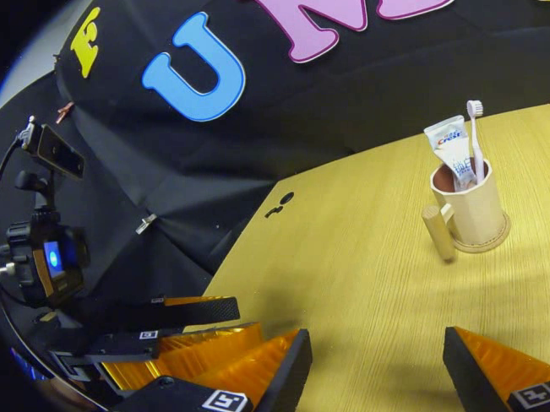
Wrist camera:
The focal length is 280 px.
(1) I'd like the distance from the camera to the point at <204, 62>. Answer in centimeters. No need to be exact.
Solution: 56 cm
(2) What's the distance to the point at <325, 291> from the camera position? Answer in centimeters. No need to be exact.
Solution: 42 cm
(3) The point at <400, 165> closer than 100 cm to the lens?
Solution: yep
(4) What is the Euclidean distance between the point at <197, 197> and the point at <187, 232>? Answer in centimeters. No need to be exact.
Solution: 20 cm
(5) what depth is the point at <197, 197> at
Answer in centimeters. No need to be exact.
Solution: 100 cm
(6) Need depth of the point at <182, 90> from the camera. Answer in centimeters. No need to be exact.
Solution: 65 cm
(7) From this vantage point, how far off is the point at <362, 119>? Answer in centimeters. No need to be exact.
Solution: 58 cm
(8) 160 cm: is the point at <187, 232> farther than that from the camera?
Solution: nope
